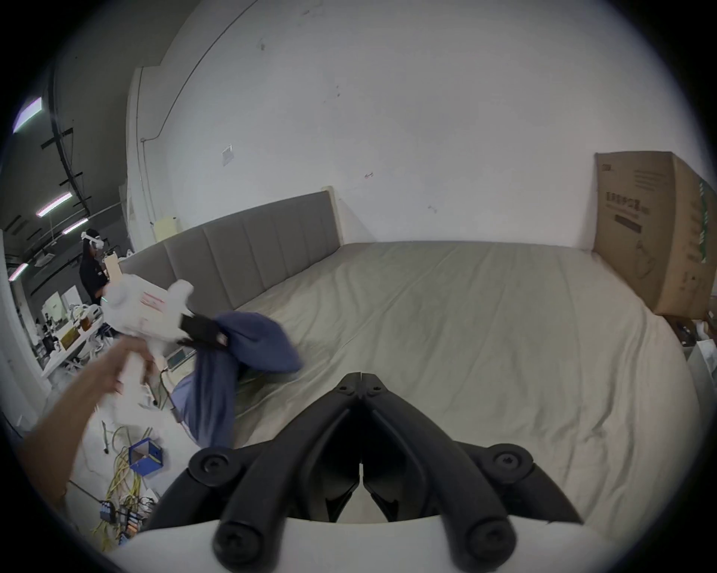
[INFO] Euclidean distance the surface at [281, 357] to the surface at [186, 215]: 352.7 centimetres
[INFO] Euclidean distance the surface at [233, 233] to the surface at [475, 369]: 85.6 centimetres
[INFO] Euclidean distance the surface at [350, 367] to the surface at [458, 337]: 22.9 centimetres
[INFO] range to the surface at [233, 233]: 70.3 centimetres
